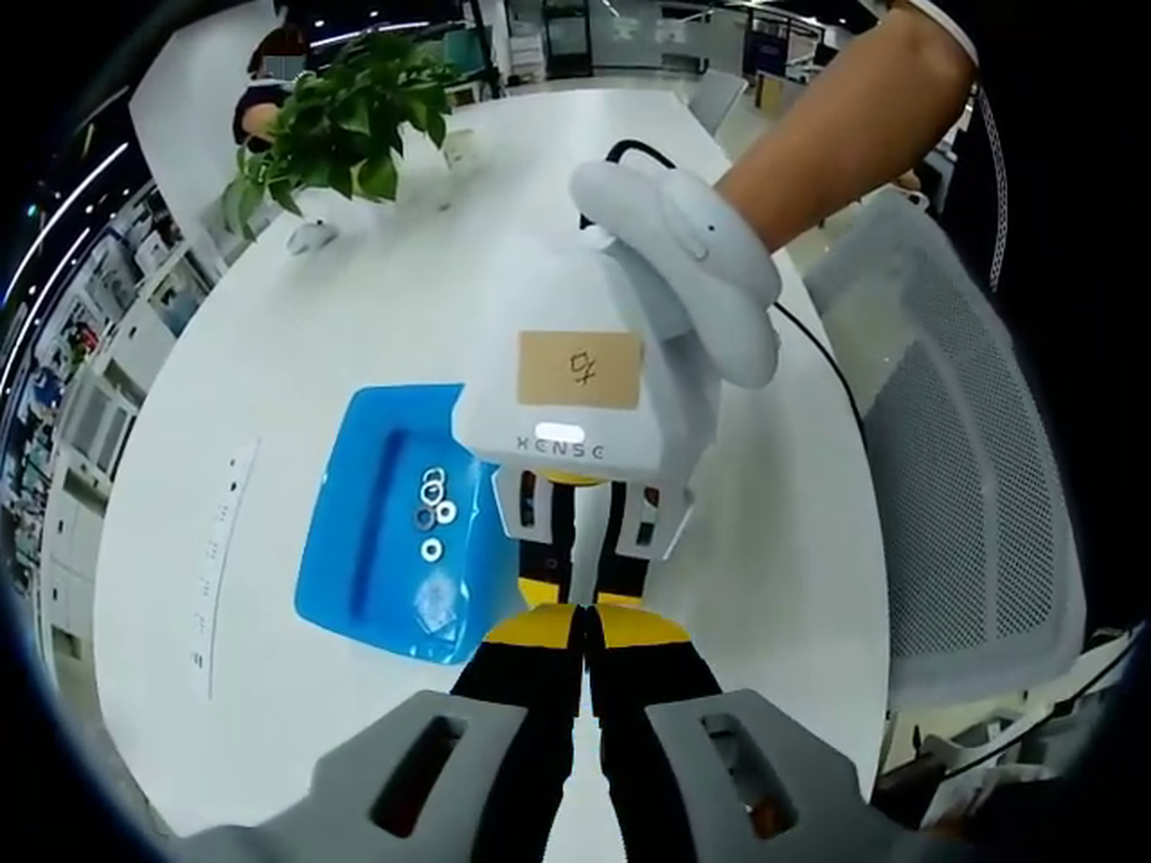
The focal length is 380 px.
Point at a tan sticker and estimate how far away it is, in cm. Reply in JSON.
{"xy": [588, 369], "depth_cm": 7.5}
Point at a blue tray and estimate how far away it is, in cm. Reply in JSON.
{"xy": [365, 585], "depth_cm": 22.0}
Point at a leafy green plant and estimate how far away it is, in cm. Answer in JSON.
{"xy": [356, 157], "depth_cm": 35.0}
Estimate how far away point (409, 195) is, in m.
0.55
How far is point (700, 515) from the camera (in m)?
0.24
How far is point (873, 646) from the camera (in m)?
0.17
